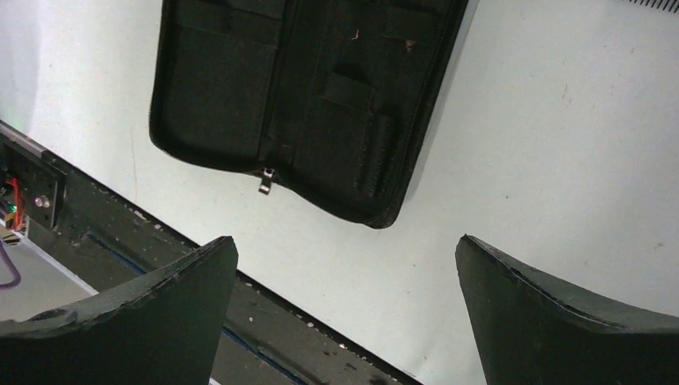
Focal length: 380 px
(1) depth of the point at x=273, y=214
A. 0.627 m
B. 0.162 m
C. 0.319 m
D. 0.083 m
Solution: C
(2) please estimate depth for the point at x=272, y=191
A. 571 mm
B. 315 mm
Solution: B
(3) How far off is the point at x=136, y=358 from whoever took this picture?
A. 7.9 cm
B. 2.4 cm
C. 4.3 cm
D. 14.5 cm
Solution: A
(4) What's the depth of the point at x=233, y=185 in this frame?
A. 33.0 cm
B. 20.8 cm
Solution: A
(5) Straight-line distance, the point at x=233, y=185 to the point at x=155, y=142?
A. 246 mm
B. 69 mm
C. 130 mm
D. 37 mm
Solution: B
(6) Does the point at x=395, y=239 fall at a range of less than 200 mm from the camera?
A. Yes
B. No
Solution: B
